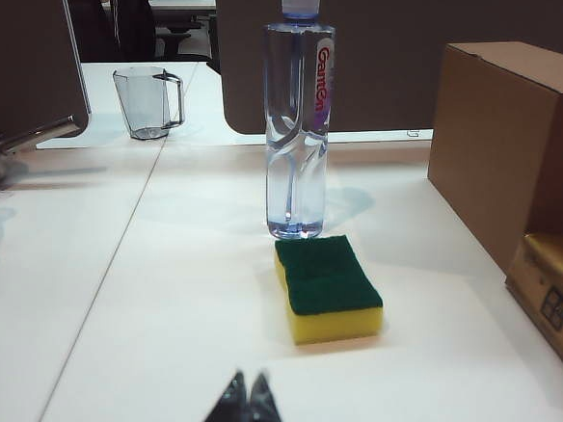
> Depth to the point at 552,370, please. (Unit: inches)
12.0 in
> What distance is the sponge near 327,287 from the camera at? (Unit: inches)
13.6 in
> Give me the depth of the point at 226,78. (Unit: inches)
25.7 in
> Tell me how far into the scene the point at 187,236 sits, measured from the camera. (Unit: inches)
18.4 in
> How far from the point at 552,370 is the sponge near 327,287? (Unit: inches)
6.6 in
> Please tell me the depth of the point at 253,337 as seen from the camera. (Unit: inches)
13.3 in
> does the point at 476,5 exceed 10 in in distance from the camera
yep
